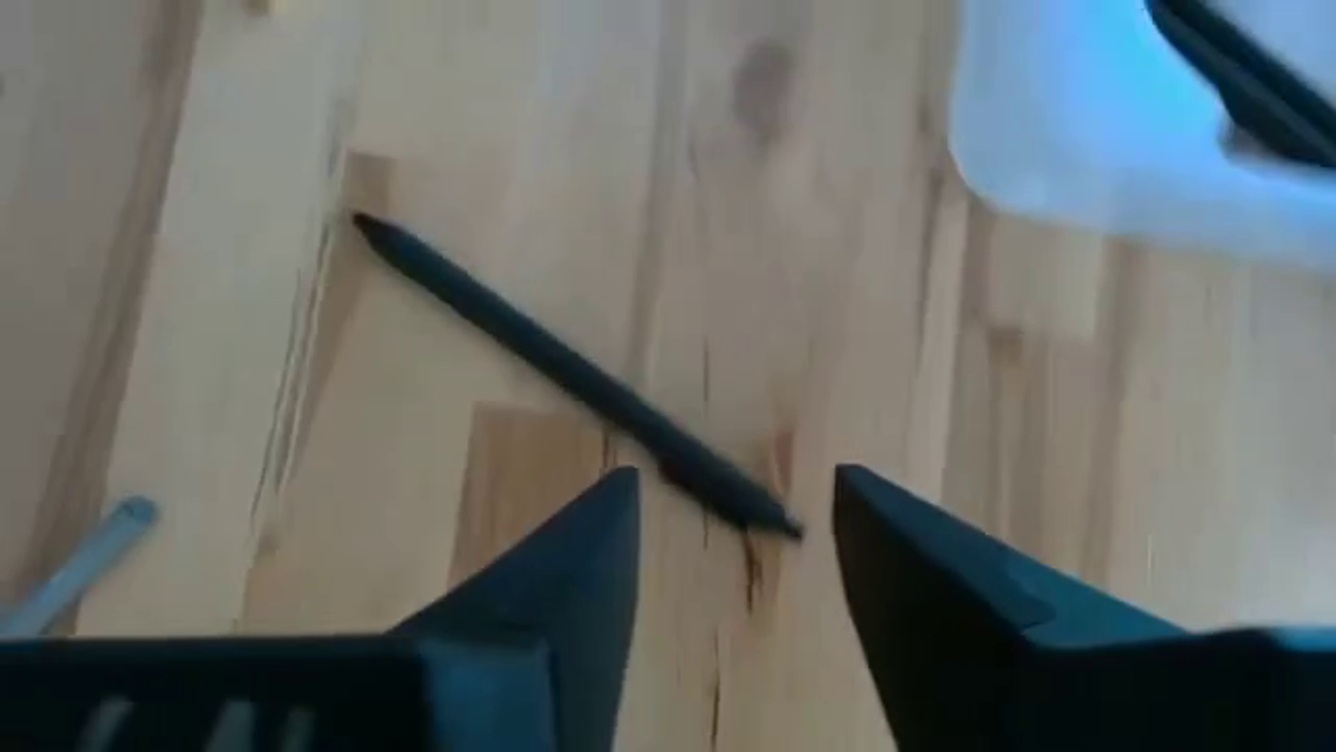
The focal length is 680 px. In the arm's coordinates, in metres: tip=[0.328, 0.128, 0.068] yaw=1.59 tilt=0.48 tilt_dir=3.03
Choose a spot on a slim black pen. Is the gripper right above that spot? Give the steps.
Slim black pen: pixel (575, 385)
Where the gripper would land: (701, 479)
Gap right in the picture ≈ -0.035 m
Gap up in the picture ≈ 0.025 m
Picture right, in the arm's axes = (cos(yaw), sin(yaw)) = (cos(1.59), sin(1.59)) = (-0.019, 1.000)
Picture up, in the arm's axes = (-sin(yaw), cos(yaw)) = (-1.000, -0.019)
Move = gap right * picture right + gap up * picture up = -0.035 * (-0.019, 1.000) + 0.025 * (-1.000, -0.019) = (-0.024, -0.035) m
Goal = tip + move = (0.328, 0.128) + (-0.024, -0.035) = (0.304, 0.093) m
Distance to move = sqrt((-0.024)^2 + (-0.035)^2) = 0.042 m
Lined up (within 0.02 m)? 0.042 >= 0.02, so no
